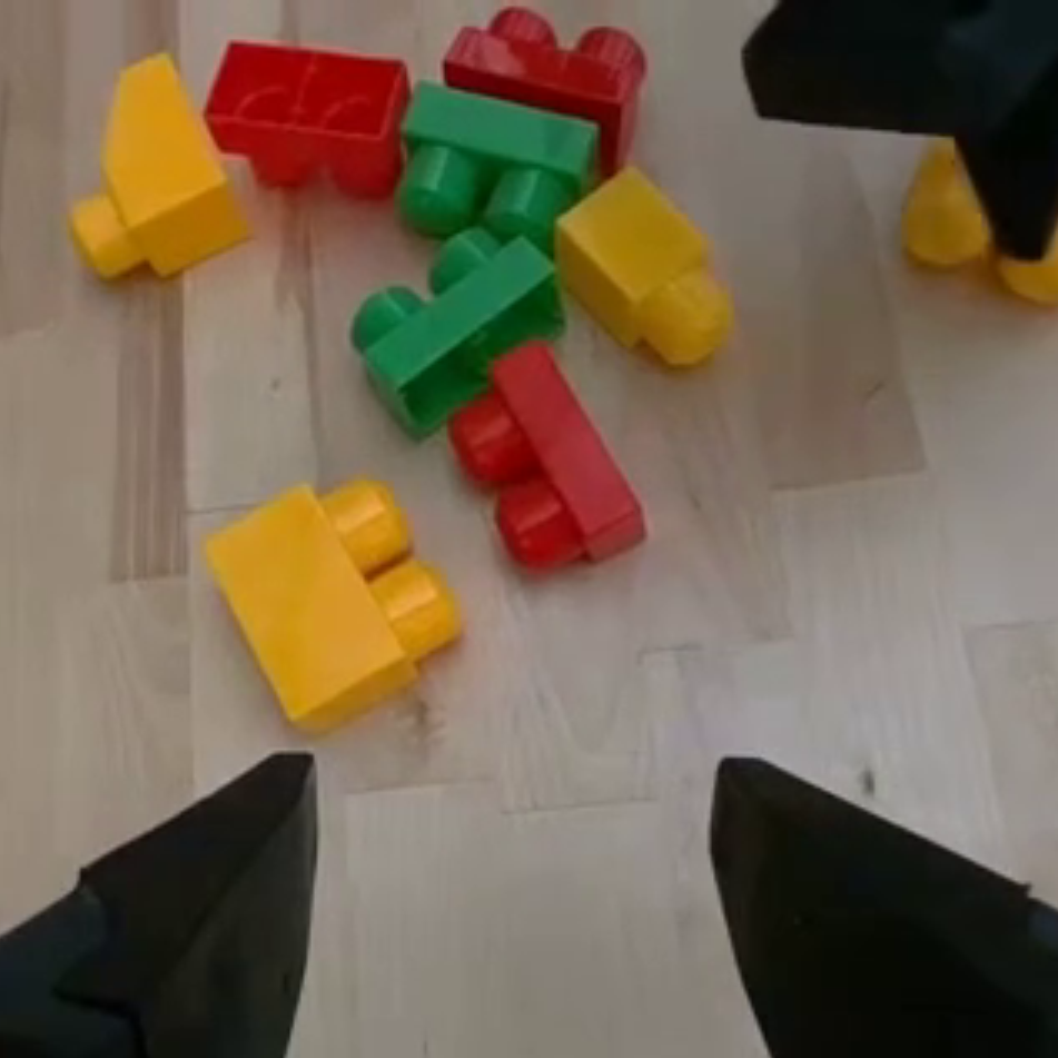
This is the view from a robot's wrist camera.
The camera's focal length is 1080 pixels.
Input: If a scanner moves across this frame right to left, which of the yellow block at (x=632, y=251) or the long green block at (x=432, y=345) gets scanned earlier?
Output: the yellow block
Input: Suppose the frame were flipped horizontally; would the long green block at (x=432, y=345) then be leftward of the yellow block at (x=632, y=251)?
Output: no
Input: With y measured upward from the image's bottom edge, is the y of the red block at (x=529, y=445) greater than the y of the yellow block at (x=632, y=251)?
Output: no
